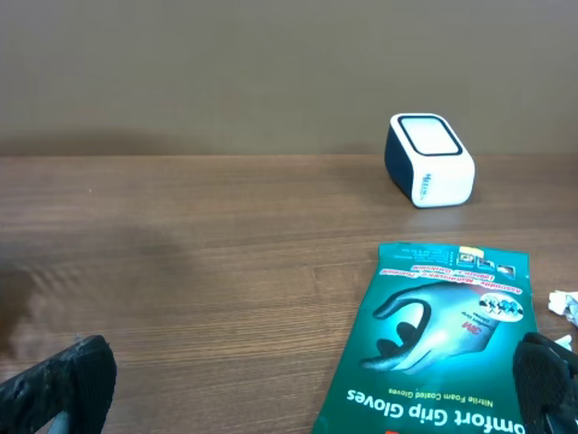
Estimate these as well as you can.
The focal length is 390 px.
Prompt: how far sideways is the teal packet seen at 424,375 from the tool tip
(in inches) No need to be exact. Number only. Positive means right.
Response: 3

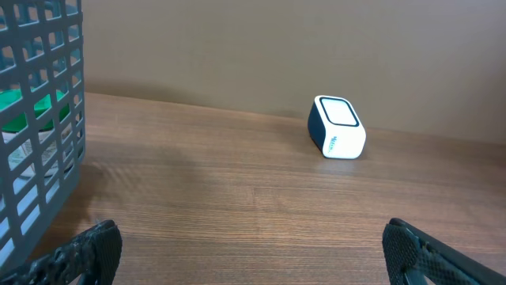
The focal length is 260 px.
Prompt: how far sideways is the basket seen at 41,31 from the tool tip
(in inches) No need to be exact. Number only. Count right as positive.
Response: -7

